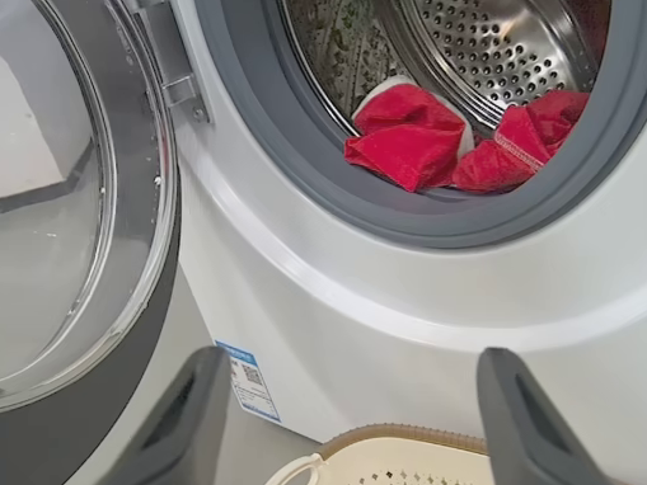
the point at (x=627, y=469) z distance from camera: 0.426 meters
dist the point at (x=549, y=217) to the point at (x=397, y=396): 0.236 meters
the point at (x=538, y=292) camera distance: 0.424 meters
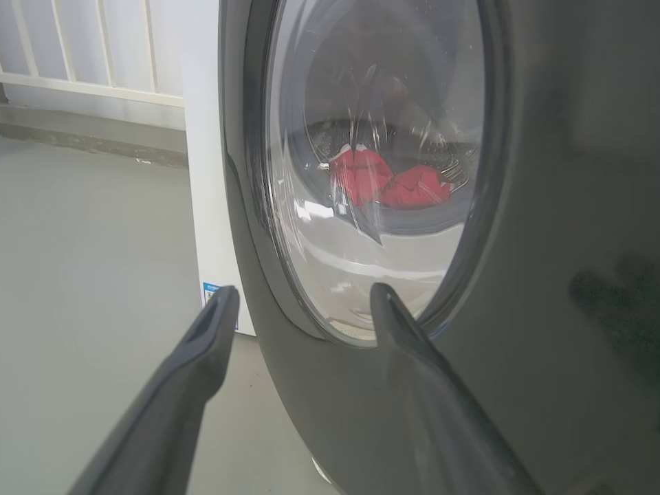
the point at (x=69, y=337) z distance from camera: 0.619 meters
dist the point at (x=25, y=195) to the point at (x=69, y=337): 0.740 meters
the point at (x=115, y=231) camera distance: 0.942 meters
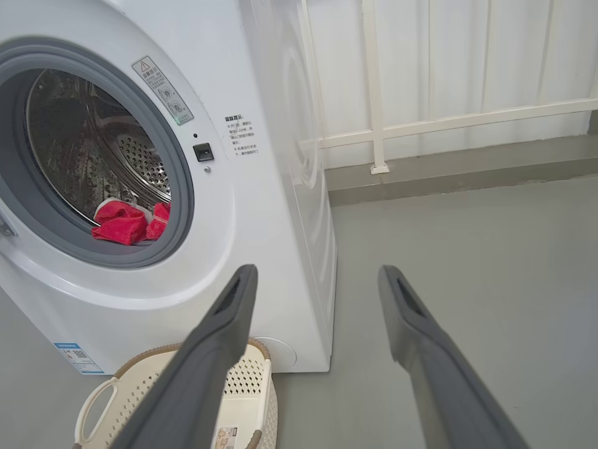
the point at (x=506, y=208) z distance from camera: 1.005 meters
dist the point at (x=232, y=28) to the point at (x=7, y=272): 0.592 meters
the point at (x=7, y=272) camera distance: 0.557 meters
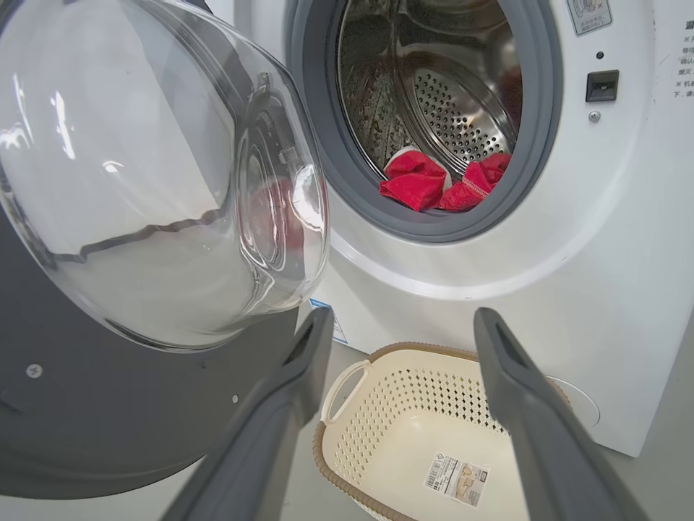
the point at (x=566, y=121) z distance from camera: 0.293 meters
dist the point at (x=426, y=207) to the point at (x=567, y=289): 0.231 meters
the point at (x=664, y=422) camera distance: 0.445 meters
